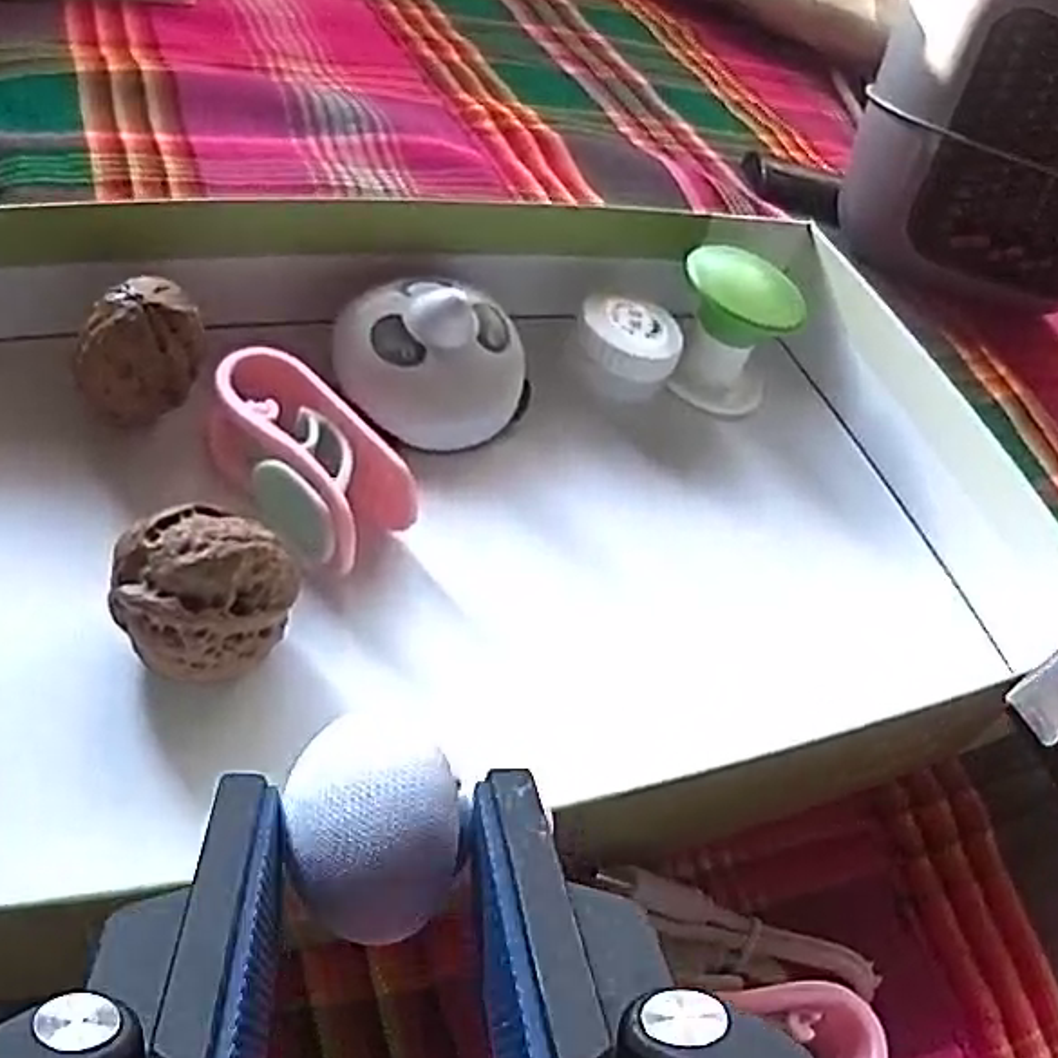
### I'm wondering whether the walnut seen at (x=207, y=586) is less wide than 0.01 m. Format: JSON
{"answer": false}

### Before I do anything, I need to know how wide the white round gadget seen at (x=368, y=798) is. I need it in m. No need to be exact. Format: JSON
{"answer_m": 0.02}

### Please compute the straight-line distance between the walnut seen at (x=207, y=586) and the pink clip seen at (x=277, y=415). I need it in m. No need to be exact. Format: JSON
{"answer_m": 0.06}

